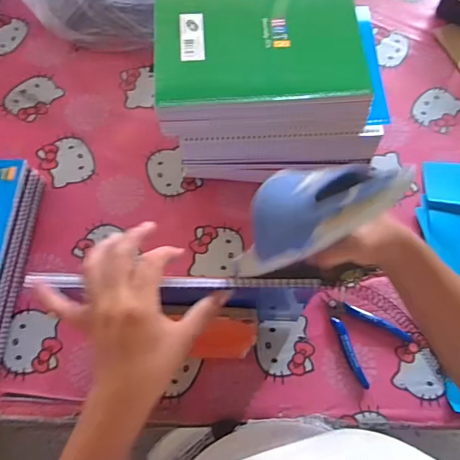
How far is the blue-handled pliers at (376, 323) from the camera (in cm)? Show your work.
Edge pixels: (332, 301), (367, 389)
Real size across the view ≈ 12.2 cm
Apparent size = √((367 − 332)² + (389 − 301)²) = 95 px
Focal length ≈ 430 px
Distance from the camera = focal length × real size ÷ apparent size = 430 × 12.2 ÷ 95 = 55.2 cm
